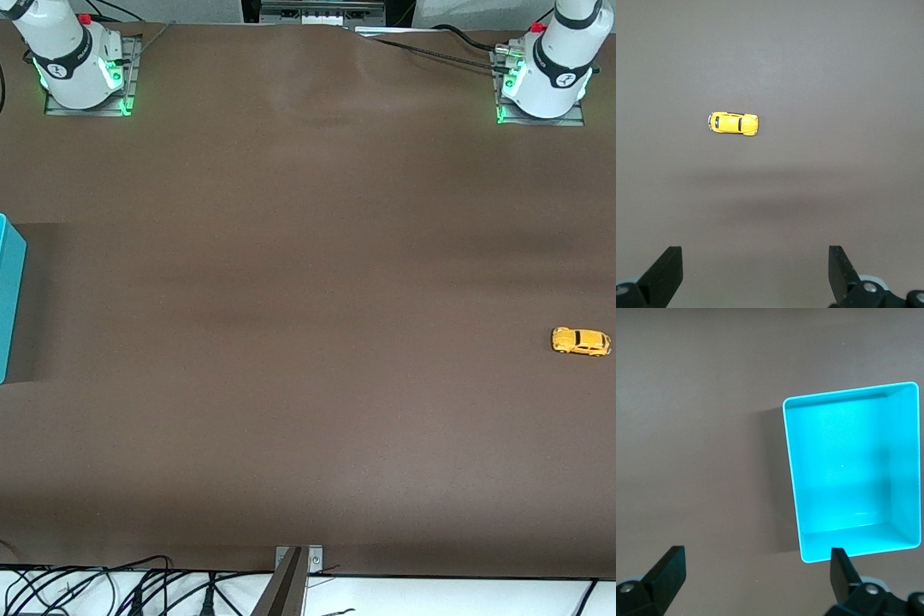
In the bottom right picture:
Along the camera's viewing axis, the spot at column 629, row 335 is 50.5 cm out.
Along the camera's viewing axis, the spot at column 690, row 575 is 59.5 cm out.
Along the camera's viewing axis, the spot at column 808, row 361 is 51.3 cm out.
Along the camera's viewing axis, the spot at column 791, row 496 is 56.3 cm out.
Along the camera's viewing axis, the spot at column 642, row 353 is 51.1 cm out.
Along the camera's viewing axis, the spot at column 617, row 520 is 57.1 cm out.
